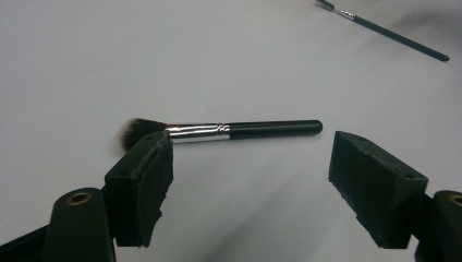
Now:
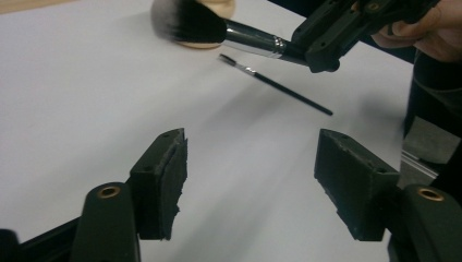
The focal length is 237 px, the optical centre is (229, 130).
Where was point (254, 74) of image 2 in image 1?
[353, 19]
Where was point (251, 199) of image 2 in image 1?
[355, 124]
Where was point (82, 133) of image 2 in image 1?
[197, 57]
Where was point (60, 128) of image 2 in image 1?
[180, 52]
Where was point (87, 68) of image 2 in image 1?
[195, 9]
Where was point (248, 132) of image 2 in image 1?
[350, 69]
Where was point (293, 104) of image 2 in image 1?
[398, 48]
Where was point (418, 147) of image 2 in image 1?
out of view
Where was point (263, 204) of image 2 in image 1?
[368, 131]
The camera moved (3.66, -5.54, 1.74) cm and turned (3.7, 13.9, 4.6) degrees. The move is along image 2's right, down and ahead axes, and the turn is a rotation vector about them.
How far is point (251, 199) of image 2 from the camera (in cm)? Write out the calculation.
In image 1: (355, 124)
Lens distortion: small
Without the rotation = (355, 124) rotated by (-3.7, -13.9, -4.6) degrees = (288, 132)
Disparity in y = 132 - 199 = -67 px
Pixels from centre = 132 - 130 = 2 px
Depth = (focal length * move down - pixels from centre * move ahead) / disparity = (237 * (-5.54) - 2 * 1.74) / (-67) = (-1312.98 - 3.48) / (-67) = -1316.46 / (-67) = 19.6 cm
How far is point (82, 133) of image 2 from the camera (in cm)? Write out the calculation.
In image 1: (197, 57)
Lens distortion: small
Without the rotation = (197, 57) rotated by (-3.7, -13.9, -4.6) degrees = (131, 74)
Disparity in y = 74 - 133 = -59 px
Pixels from centre = 74 - 130 = -56 px
Depth = (focal length * move down - pixels from centre * move ahead) / disparity = (237 * (-5.54) - (-56) * 1.74) / (-59) = (-1312.98 - (-97.44)) / (-59) = -1215.54 / (-59) = 20.6 cm
